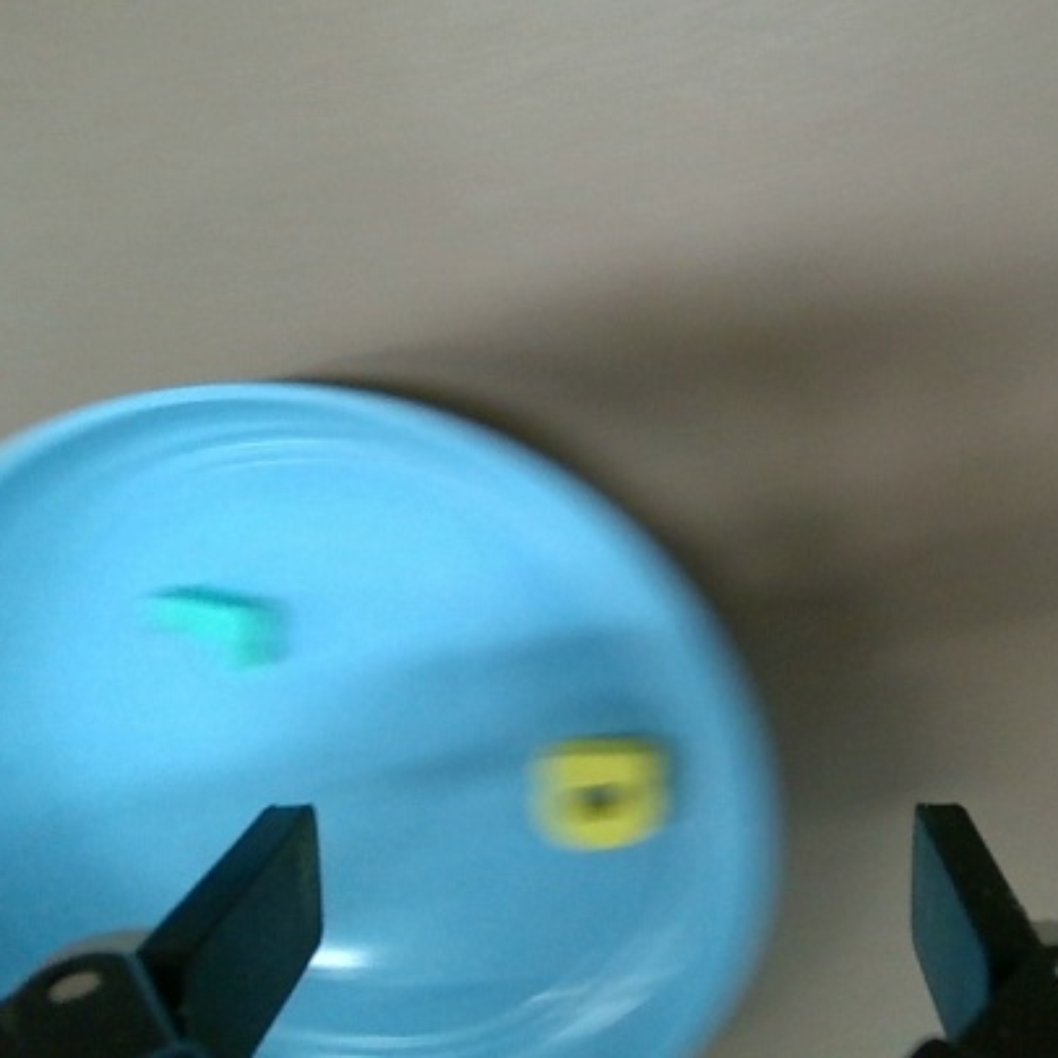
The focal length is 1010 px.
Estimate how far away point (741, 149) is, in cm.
20.1
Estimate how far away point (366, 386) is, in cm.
21.6
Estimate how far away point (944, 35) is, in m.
0.194
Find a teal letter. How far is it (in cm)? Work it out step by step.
Position in the image: (222, 621)
Edges: (151, 615), (282, 641)
Apparent size = sqrt((282 - 151)^2 + (641 - 615)^2) = 134 px
Physical size ≈ 3.0 cm
Depth = focal length * physical size / apparent size = 1010 * 3.0 / 134 = 22.6 cm
